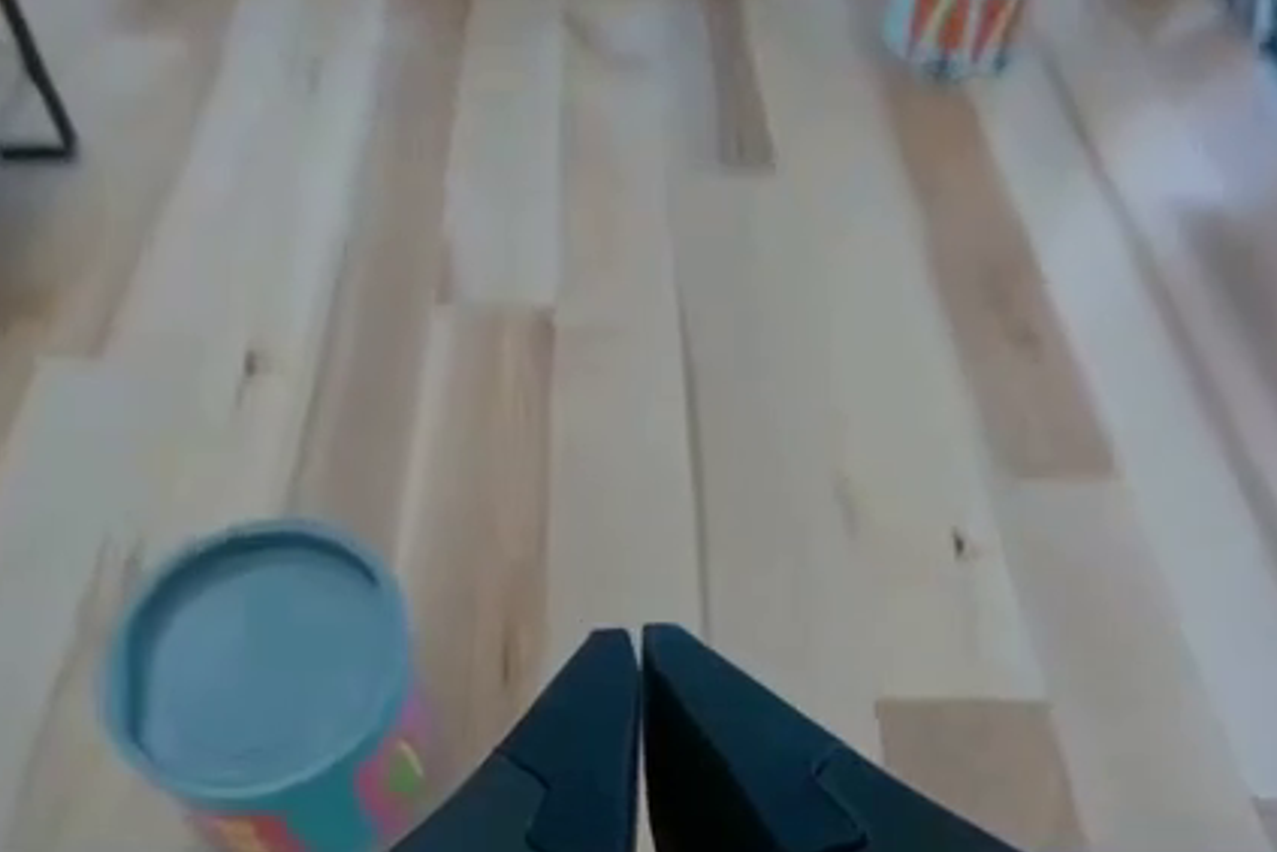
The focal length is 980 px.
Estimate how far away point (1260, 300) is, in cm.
34.4
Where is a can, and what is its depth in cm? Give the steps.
Position in the image: (255, 690)
Endpoints: (100, 700), (414, 685)
Span in the image = √((414 - 100)² + (700 - 685)²) = 314 px
Actual span ≈ 6.0 cm
Distance from the camera = focal length · actual span / span in the image = 980 · 6.0 / 314 = 18.7 cm
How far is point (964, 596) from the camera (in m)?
0.273
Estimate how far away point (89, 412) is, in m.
0.312
